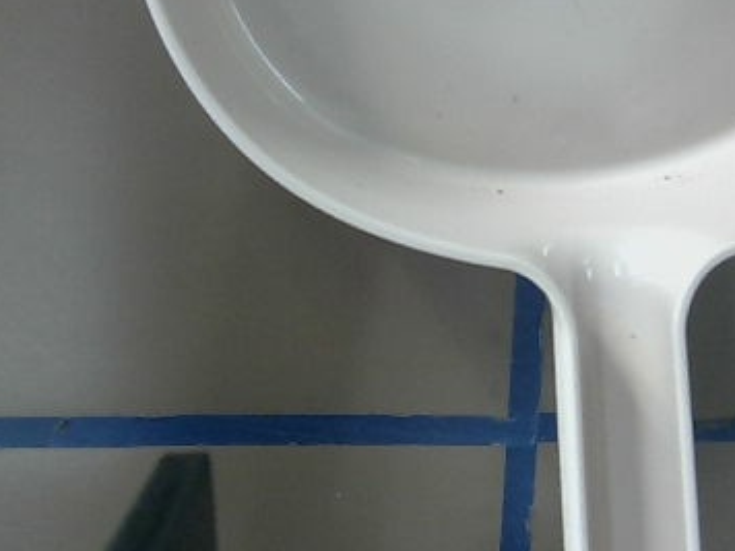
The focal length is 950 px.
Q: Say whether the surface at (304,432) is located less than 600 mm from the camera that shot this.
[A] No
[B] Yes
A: B
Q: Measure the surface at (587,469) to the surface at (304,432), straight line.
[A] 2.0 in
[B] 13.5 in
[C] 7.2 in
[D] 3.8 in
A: D
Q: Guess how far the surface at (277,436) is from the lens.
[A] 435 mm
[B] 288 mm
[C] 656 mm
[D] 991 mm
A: B
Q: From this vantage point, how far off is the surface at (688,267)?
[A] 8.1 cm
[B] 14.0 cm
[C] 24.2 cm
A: C
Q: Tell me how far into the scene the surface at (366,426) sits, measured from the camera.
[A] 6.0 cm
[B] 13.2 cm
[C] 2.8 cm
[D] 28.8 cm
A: D
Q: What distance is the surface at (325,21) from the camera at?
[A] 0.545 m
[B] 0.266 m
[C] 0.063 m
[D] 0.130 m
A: B
